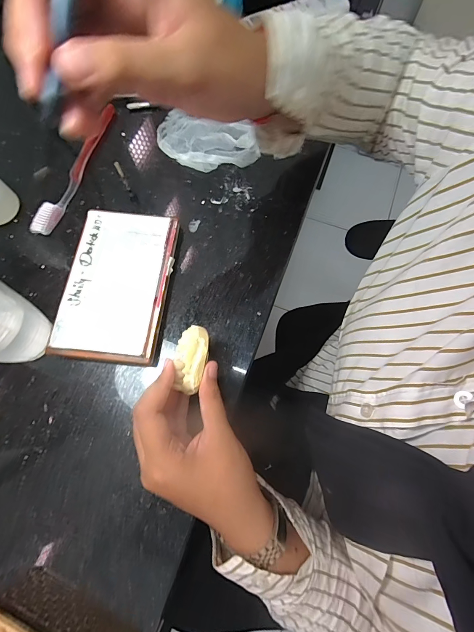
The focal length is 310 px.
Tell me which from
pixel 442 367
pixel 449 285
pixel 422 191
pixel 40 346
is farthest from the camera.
pixel 40 346

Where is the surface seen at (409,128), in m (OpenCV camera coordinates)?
(0.148, -0.161, 0.259)

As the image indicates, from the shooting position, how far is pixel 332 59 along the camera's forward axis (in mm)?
204

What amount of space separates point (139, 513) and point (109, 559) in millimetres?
37

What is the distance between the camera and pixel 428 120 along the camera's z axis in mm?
235

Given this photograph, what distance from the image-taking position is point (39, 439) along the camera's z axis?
280 millimetres

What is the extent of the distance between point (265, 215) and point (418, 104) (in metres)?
0.164

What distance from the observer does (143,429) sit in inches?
8.08

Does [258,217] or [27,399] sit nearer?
[27,399]

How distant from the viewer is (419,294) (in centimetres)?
22.8

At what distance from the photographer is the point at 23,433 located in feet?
0.924

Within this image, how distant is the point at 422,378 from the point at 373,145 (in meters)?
0.245

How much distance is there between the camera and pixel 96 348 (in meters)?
0.283

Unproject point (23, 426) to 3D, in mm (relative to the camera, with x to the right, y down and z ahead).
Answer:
(-187, 96, 284)

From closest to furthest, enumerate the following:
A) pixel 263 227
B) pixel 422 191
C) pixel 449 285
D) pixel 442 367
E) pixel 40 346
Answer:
pixel 442 367, pixel 449 285, pixel 422 191, pixel 40 346, pixel 263 227

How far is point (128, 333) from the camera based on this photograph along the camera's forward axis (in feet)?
0.944

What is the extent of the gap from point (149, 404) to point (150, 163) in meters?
0.288

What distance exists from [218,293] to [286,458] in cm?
37.0

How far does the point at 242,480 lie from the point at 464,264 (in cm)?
21.0

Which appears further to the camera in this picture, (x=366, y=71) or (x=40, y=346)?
(x=40, y=346)

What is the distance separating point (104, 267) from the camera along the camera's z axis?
12.12 inches

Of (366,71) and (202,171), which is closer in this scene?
(366,71)

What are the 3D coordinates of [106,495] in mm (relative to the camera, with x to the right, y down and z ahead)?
(-108, 149, 267)
